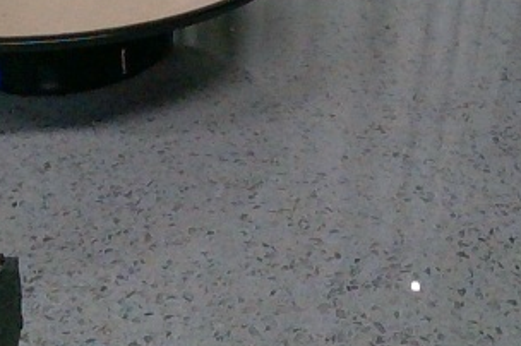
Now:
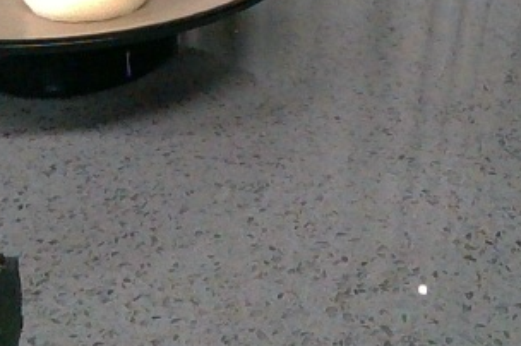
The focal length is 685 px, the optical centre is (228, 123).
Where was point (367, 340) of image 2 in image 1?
[359, 336]
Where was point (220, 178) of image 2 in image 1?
[214, 176]
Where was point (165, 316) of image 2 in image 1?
[158, 312]
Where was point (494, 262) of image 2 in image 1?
[487, 259]
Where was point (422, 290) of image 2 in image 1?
[415, 286]
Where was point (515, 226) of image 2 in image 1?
[508, 224]
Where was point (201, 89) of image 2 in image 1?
[196, 87]
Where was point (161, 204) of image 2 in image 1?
[155, 201]
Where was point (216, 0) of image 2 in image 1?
out of view
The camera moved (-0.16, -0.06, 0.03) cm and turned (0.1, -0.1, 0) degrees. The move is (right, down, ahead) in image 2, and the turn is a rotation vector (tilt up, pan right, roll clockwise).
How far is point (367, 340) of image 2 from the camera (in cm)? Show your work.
Match in image 1: (359, 336)
Lens distortion: small
With the camera's turn undone = (359, 336) rotated by (-0.1, 0.1, 0) degrees = (360, 337)
Parallax in x = 360 - 367 = -7 px, too small to triangulate
Depth ≈ 17.3 cm
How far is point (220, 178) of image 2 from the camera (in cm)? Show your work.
Match in image 1: (214, 176)
Lens distortion: small
With the camera's turn undone = (214, 176) rotated by (-0.1, 0.1, 0) degrees = (215, 177)
Parallax in x = 215 - 220 = -5 px, too small to triangulate
Depth ≈ 23.6 cm
